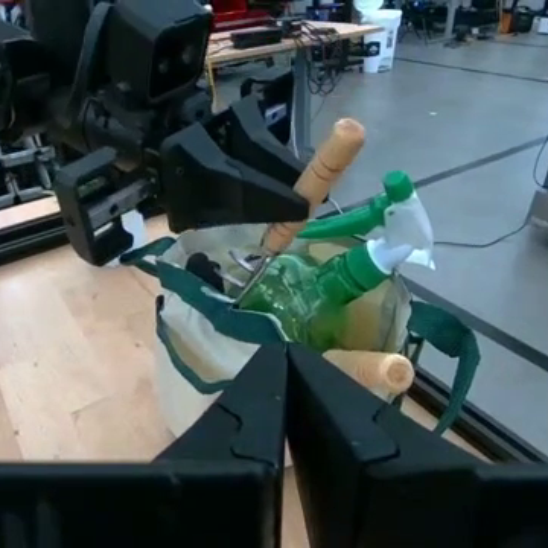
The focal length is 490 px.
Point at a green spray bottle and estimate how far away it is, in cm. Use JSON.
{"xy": [306, 289], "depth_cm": 31.7}
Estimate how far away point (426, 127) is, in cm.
362.0
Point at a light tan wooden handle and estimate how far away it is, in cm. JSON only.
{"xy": [337, 152], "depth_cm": 22.5}
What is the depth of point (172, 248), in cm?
36.0
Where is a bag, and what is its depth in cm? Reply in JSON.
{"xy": [210, 334], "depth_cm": 32.9}
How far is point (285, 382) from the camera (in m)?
0.084
